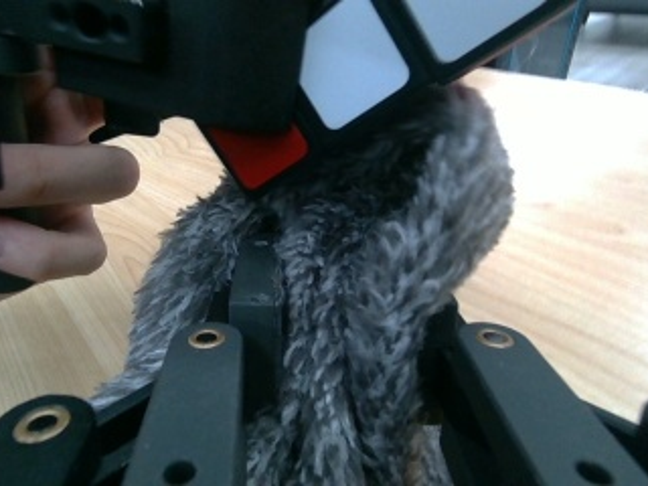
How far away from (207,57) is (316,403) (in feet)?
0.186

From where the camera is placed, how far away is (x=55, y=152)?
12.4cm

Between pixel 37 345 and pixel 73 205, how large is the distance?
0.421 ft

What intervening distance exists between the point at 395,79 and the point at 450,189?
0.033 metres

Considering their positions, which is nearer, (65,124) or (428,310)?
(428,310)

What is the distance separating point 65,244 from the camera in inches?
5.29

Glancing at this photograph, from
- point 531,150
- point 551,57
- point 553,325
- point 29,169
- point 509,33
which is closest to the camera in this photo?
point 509,33

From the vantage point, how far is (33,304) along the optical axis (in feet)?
0.808

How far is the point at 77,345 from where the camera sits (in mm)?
220

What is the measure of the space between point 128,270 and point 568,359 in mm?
241

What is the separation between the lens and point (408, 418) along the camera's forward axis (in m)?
0.077

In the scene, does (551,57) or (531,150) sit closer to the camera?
(531,150)

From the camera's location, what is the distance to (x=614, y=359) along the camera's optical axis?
0.656 ft

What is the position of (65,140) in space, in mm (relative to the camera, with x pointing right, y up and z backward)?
(-90, 36, -145)

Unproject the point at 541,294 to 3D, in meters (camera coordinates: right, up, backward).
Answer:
(0.110, -0.026, -0.233)

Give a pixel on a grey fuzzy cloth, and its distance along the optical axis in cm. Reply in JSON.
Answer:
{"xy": [367, 264], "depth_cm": 7.7}

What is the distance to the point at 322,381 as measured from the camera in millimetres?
75

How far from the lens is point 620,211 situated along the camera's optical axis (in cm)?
28.9
